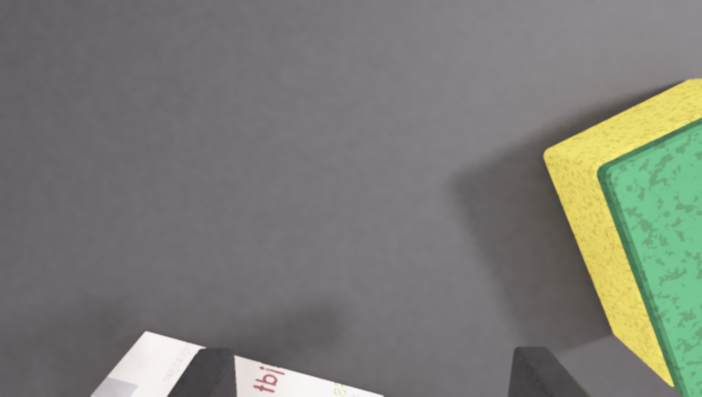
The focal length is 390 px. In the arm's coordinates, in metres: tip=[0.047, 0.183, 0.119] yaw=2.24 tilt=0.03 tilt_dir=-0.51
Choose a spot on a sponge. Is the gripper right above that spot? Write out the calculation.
Sponge: at (643, 226)
Where the gripper would land: (365, 277)
Gap right in the picture ≈ 0.077 m
Gap up in the picture ≈ 0.036 m
Picture right, in the arm's axes = (cos(yaw), sin(yaw)) = (cos(2.24), sin(2.24)) = (-0.620, 0.784)
Picture up, in the arm's axes = (-sin(yaw), cos(yaw)) = (-0.784, -0.620)
Move = gap right × picture right + gap up × picture up = 0.077 × (-0.620, 0.784) + 0.036 × (-0.784, -0.620) = (-0.076, 0.038) m
Goal = tip + move = (0.047, 0.183) + (-0.076, 0.038) = (-0.029, 0.221) m
Distance to move = √((-0.076)² + 0.038²) = 0.085 m
Lined up (within 0.02 m)? 0.085 ≥ 0.02, so no
